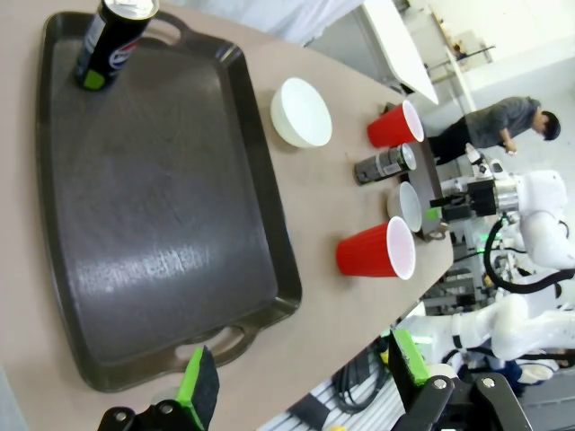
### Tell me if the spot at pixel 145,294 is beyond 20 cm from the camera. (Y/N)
Y.

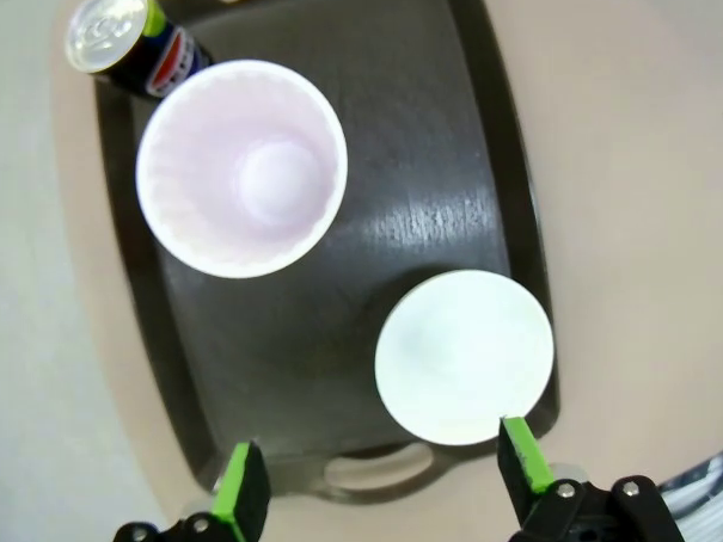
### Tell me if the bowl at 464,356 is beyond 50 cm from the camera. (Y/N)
N.

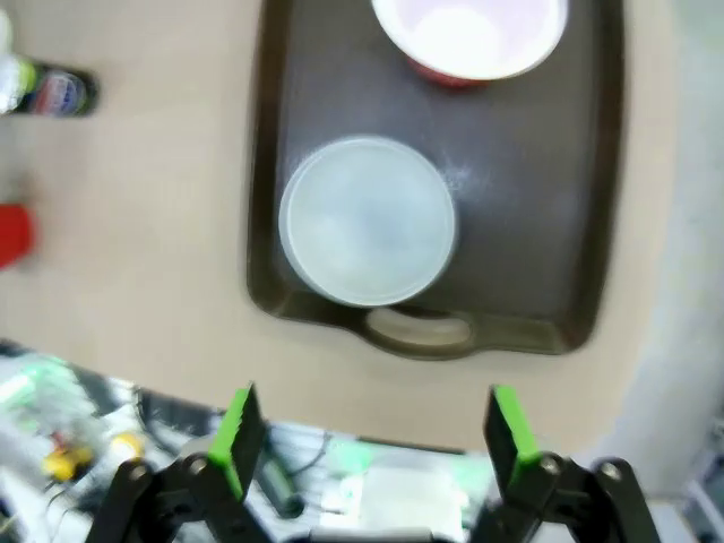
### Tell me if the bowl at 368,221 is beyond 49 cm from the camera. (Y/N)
N.

